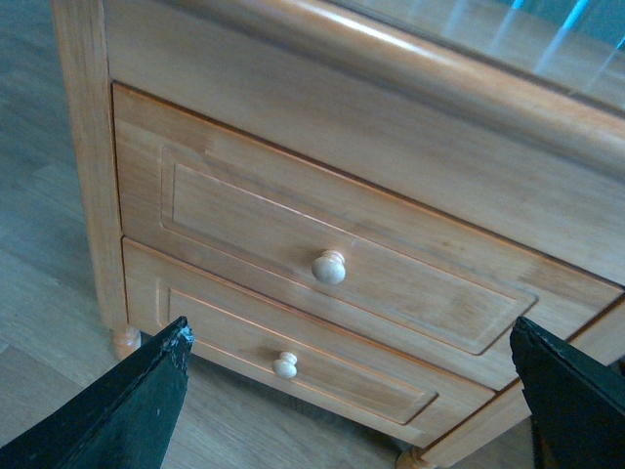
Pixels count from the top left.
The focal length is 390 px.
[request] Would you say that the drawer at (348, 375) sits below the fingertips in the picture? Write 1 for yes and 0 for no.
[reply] 1.
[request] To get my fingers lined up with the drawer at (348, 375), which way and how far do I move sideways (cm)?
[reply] The lateral move that lines the hand up with the drawer at (348, 375) is 3 cm to the right.
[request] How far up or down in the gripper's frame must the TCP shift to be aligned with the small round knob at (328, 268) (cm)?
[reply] The TCP, moving up or down in the end effector's frame to center on the small round knob at (328, 268), needs to go 9 cm down.
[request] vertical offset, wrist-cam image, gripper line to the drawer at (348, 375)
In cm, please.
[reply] The vertical component of the drawer at (348, 375)'s offset from the gripper axis, in the wrist image, is 25 cm down.
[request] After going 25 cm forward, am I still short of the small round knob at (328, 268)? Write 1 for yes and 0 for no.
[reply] 0
